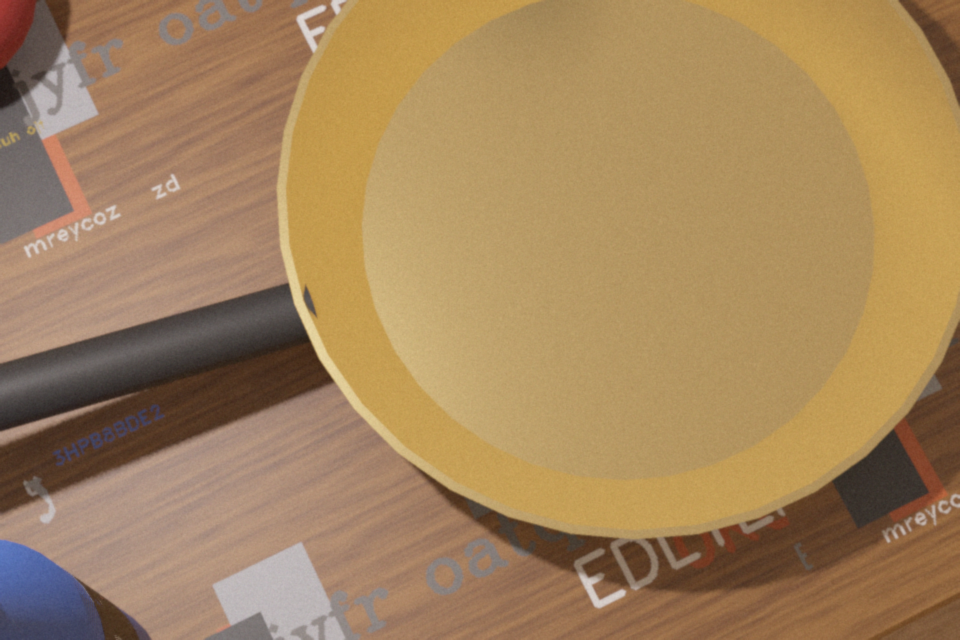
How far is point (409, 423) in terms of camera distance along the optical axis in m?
0.659

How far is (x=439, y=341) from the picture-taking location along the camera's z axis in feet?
2.278

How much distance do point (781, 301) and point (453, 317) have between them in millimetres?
118

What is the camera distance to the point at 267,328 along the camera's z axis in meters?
0.652

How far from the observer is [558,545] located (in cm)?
68.0

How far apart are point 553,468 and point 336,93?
15.3 centimetres

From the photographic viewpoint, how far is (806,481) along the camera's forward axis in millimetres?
643

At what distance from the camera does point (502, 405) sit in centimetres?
68.8

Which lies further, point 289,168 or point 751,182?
point 751,182

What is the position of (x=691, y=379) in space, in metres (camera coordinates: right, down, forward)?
(0.075, 0.021, 0.692)

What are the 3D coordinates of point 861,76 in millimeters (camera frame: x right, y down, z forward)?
(138, -88, 705)

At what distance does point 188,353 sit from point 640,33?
0.212 m

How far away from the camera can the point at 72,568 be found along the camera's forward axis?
67.6 centimetres

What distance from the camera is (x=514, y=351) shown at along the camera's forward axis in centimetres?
69.4

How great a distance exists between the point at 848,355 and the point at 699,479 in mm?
72
